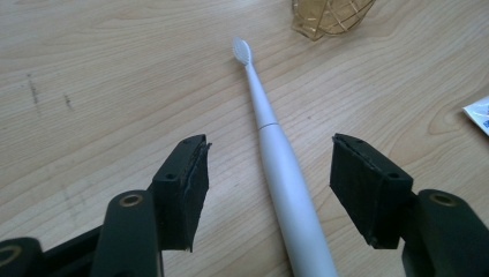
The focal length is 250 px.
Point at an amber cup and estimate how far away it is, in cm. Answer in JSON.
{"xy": [329, 17], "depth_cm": 21.4}
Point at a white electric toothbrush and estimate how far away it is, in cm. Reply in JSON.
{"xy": [277, 156], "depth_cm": 16.8}
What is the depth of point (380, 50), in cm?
23.4
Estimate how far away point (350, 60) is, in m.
0.227
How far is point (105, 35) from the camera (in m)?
0.220
